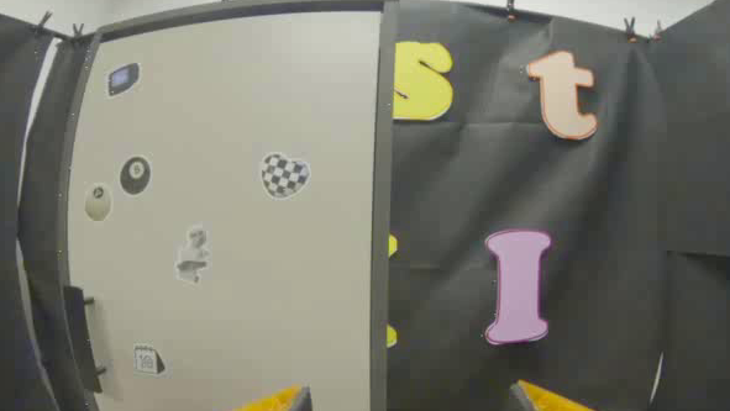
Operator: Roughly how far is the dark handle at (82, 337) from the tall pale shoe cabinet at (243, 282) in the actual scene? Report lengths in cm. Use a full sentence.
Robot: distance from the dark handle at (82, 337) to the tall pale shoe cabinet at (243, 282) is roughly 25.8 centimeters
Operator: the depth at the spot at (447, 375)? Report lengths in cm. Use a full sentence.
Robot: The range from the camera to the spot at (447, 375) is 97.9 centimeters.
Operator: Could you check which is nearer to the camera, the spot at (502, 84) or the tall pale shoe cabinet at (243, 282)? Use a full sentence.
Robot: When the spot at (502, 84) and the tall pale shoe cabinet at (243, 282) are compared by distance to the camera, the closer is the tall pale shoe cabinet at (243, 282).
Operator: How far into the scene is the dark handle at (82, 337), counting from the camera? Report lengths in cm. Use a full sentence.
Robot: From the viewpoint of this photo, the dark handle at (82, 337) is 38.1 centimeters away.
